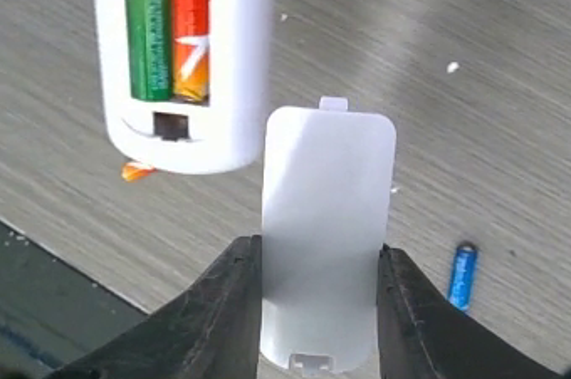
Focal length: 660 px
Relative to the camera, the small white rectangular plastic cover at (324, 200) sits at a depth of 13.8 centimeters.
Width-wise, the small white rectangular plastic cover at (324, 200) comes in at 2.6 centimeters.
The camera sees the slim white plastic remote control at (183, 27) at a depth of 15.7 centimeters.
